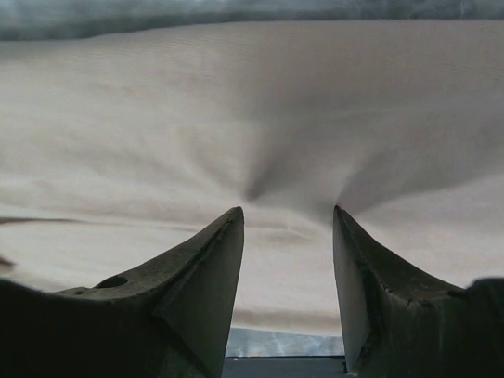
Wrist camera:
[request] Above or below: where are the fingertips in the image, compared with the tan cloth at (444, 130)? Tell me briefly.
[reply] The fingertips appear below the tan cloth at (444, 130) in the image.
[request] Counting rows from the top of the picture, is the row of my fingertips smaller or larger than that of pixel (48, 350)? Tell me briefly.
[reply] The row number is smaller for the fingertips.
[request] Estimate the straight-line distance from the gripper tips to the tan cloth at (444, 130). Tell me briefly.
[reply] 0.068 m in a straight line.
